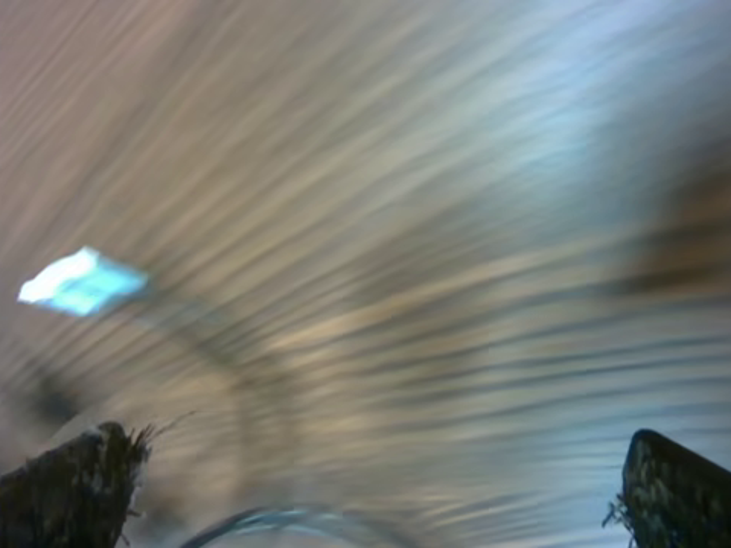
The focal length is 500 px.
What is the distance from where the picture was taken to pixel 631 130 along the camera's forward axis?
0.112 metres

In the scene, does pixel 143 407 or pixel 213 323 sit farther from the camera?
pixel 143 407

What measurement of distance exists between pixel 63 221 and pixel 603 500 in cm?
23.6

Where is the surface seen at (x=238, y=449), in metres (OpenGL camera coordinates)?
(-0.052, -0.073, -0.207)

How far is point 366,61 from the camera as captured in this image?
0.452ft

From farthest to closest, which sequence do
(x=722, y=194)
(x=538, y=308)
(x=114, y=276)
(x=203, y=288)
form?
(x=114, y=276) → (x=203, y=288) → (x=538, y=308) → (x=722, y=194)

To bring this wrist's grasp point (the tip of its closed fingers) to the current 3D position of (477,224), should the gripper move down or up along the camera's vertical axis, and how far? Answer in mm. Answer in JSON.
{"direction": "up", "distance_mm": 48}

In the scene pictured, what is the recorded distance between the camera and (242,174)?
168mm

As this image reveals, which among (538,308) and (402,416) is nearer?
(538,308)

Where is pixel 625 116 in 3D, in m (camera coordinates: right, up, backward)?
(0.060, 0.037, -0.111)

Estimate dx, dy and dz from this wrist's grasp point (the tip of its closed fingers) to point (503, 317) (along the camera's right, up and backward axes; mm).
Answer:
(35, 22, -43)

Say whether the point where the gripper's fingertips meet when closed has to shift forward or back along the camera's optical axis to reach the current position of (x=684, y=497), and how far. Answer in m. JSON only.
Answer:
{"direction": "back", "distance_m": 0.020}

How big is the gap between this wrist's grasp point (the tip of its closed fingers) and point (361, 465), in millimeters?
89

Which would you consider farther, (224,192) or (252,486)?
(252,486)

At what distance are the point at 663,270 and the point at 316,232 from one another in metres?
0.099

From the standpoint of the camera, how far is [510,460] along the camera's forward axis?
0.148 m

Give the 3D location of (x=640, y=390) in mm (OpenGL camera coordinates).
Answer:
(72, -30, -125)

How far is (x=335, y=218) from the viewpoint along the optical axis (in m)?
0.155

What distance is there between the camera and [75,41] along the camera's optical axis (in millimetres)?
190

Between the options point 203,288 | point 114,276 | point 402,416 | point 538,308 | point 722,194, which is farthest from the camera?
point 114,276

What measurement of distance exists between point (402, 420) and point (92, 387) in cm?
16.8

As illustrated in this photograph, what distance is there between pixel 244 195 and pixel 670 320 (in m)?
0.133

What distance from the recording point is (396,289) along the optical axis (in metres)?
0.152

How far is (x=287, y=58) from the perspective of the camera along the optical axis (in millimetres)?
149

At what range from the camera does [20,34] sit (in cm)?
20.4

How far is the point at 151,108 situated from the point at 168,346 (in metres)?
0.095

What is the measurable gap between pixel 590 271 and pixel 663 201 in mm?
24
